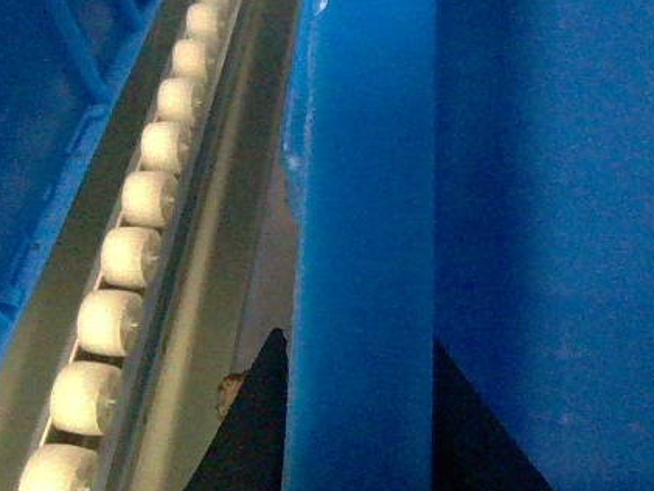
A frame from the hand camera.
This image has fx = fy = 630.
| the roller track at <137, 249> camera range (centimeters) | 30.6 |
| deeper of the spot at <438, 429> and the spot at <117, 403> | spot at <117, 403> |
| depth gap the spot at <10, 277> vs the spot at <629, 187> (centimeters) | 4.4 |
| camera range to the spot at <330, 269> (centimeters) | 6.7 |
